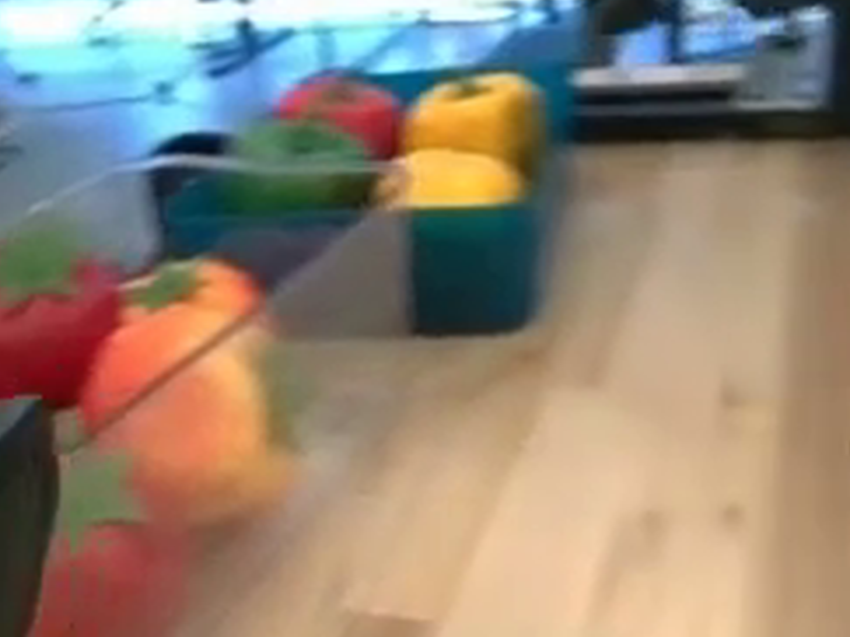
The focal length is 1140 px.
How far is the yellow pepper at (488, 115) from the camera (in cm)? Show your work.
Physical size ≈ 6.8 cm
Edges: (418, 104), (539, 124)
Size in pixels = √((539 - 418)² + (124 - 104)²) = 123 px
Depth = focal length · physical size / size in pixels = 1140 · 6.8 / 123 = 63.0 cm
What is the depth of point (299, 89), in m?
0.680
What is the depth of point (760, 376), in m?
0.461
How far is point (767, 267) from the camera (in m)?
0.553
